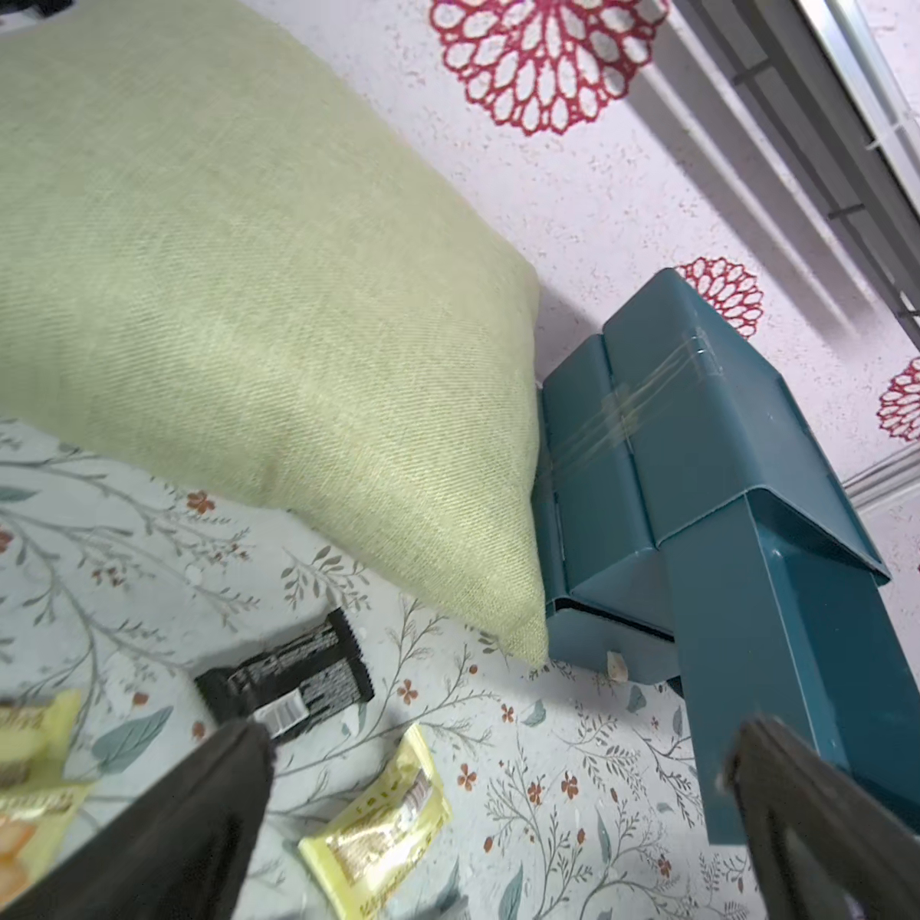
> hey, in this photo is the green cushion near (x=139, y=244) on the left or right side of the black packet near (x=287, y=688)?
Left
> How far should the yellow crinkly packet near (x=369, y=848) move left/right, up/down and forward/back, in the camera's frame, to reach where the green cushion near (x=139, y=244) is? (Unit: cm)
Left 7.9 centimetres, up 25.4 centimetres and back 4.3 centimetres
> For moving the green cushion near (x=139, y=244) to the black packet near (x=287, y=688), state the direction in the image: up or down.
Down
